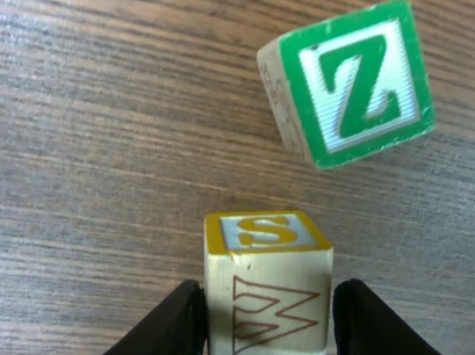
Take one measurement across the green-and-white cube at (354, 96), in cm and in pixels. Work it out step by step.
Real size ≈ 3.0 cm
Opposite edges: (329, 20), (372, 152)
Size in the image = √((372 - 329)² + (152 - 20)²) = 139 px
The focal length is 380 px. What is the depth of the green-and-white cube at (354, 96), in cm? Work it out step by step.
Distance from the camera = focal length × real size / size in the image = 380 × 3.0 / 139 = 8.2 cm
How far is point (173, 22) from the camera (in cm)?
10.0
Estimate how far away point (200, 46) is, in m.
0.103
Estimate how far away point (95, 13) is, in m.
0.097
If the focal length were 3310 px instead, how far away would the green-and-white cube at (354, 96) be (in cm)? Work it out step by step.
Distance from the camera = focal length × real size / size in the image = 3310 × 3.0 / 139 = 71.4 cm
